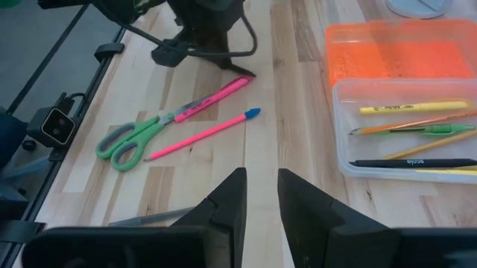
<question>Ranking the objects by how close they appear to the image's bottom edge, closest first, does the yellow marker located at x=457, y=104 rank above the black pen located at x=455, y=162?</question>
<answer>No.</answer>
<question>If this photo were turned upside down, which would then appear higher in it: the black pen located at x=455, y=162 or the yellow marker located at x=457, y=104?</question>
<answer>The black pen.</answer>
